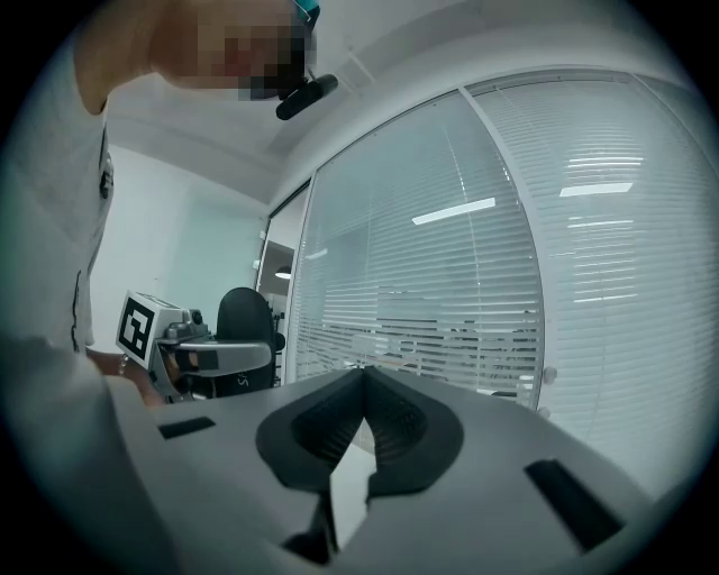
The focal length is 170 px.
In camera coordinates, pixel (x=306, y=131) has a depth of 1.611 m.
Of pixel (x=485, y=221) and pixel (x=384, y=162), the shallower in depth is pixel (x=485, y=221).
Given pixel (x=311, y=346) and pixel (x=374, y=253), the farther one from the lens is pixel (x=311, y=346).
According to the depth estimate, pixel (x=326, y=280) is 0.791 m from the camera.
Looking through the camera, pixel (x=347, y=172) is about 0.862 m away.
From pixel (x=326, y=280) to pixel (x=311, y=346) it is 0.330 m.
